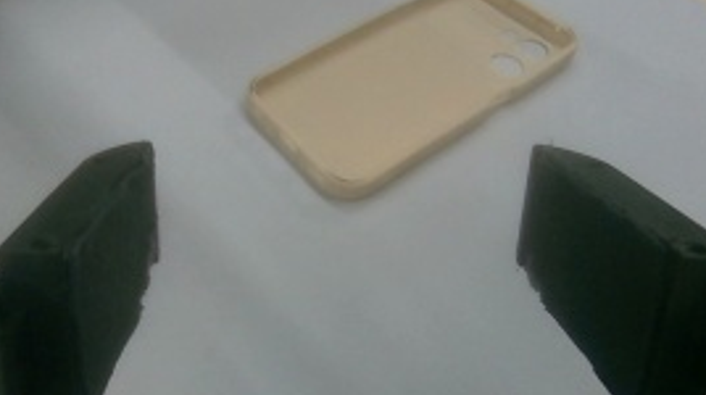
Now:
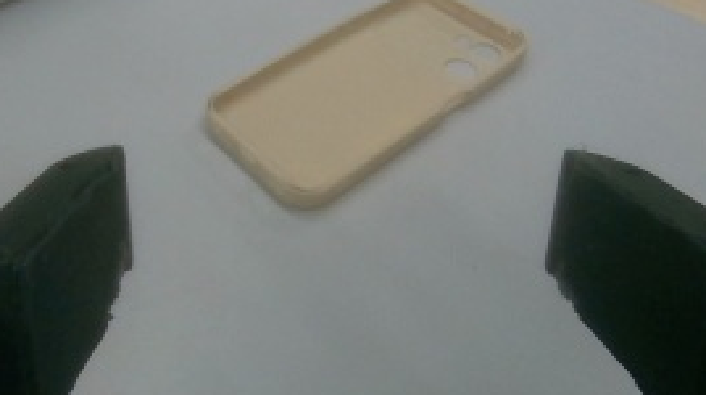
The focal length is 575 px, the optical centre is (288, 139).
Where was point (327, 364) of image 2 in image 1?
[365, 360]
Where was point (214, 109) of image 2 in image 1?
[255, 93]
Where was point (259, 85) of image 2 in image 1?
[300, 71]
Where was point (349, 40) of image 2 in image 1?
[392, 29]
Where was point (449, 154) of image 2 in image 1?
[493, 151]
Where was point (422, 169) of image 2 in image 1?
[465, 166]
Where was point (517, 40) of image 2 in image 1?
[567, 38]
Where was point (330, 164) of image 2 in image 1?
[371, 156]
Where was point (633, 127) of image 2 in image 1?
[684, 134]
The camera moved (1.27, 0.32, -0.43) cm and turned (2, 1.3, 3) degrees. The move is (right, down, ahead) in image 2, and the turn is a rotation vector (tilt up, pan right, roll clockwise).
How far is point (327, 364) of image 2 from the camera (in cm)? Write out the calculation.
In image 1: (365, 360)
Lens distortion: small
With the camera's turn undone = (365, 360) rotated by (-2, -1.3, -3) degrees = (365, 379)
Shift in x = 365 - 327 = 38 px
Pixels from centre = 365 - 288 = 77 px
Depth = (focal length · move right - pixels from centre · move ahead) / shift = (575 · 1.27 - 77 · (-0.43)) / 38 = (730.25 - (-33.11)) / 38 = 763.36 / 38 = 20.1 cm
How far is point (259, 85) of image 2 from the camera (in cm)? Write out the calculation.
In image 1: (300, 71)
Lens distortion: small
With the camera's turn undone = (300, 71) rotated by (-2, -1.3, -3) degrees = (284, 91)
Shift in x = 284 - 259 = 25 px
Pixels from centre = 284 - 288 = -4 px
Depth = (focal length · move right - pixels from centre · move ahead) / shift = (575 · 1.27 - (-4) · (-0.43)) / 25 = (730.25 - 1.72) / 25 = 728.53 / 25 = 29.1 cm
